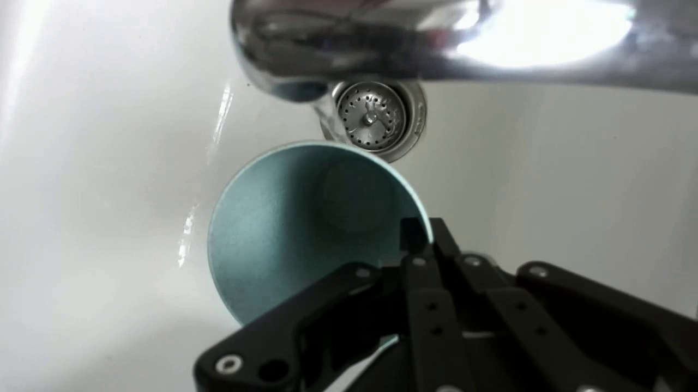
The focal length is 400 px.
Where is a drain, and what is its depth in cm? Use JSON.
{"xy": [381, 108], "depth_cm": 43.0}
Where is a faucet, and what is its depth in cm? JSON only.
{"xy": [420, 42], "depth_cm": 8.5}
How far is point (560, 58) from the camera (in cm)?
8.8
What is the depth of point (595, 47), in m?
0.088
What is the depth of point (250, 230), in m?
0.192
